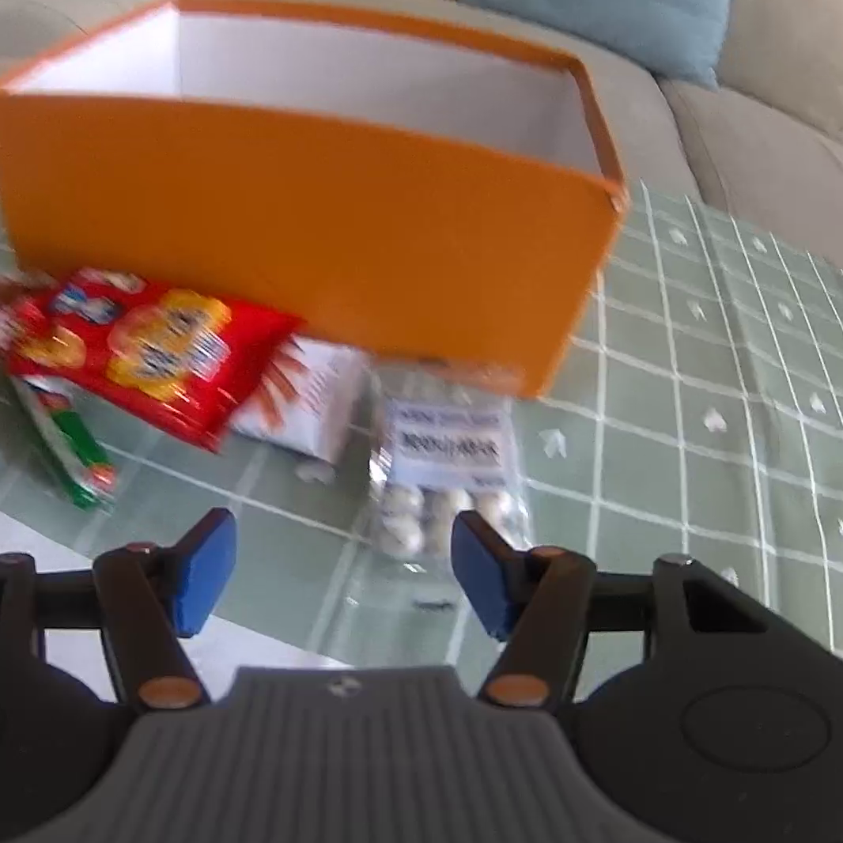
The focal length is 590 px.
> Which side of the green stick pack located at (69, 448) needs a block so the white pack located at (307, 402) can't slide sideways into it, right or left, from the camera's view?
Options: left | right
right
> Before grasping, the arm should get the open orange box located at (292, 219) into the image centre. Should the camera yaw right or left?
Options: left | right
left
